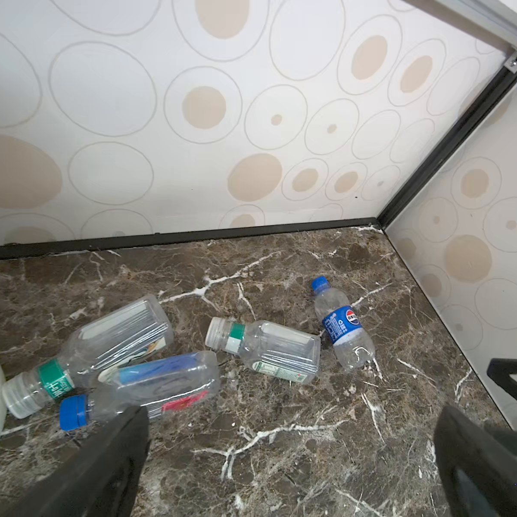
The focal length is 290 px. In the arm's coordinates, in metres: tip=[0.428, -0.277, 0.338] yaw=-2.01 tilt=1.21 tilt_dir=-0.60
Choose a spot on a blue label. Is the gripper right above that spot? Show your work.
Blue label: at (342, 322)
Going straight down, the gripper lands at: (178, 497)
Gap right in the picture ≈ 0.204 m
Gap up in the picture ≈ 0.213 m
Picture right, in the arm's axes = (cos(yaw), sin(yaw)) = (cos(-2.01), sin(-2.01)) = (-0.425, -0.905)
Picture up, in the arm's axes = (-sin(yaw), cos(yaw)) = (0.905, -0.425)
Move = gap right · picture right + gap up · picture up = 0.204 · (-0.425, -0.905) + 0.213 · (0.905, -0.425) = (0.106, -0.275) m
Goal = tip + move = (0.428, -0.277) + (0.106, -0.275) = (0.534, -0.552) m
Length of the move = √(0.106² + (-0.275)²) = 0.295 m
Lined up (within 0.02 m)? 0.295 ≥ 0.02, so no
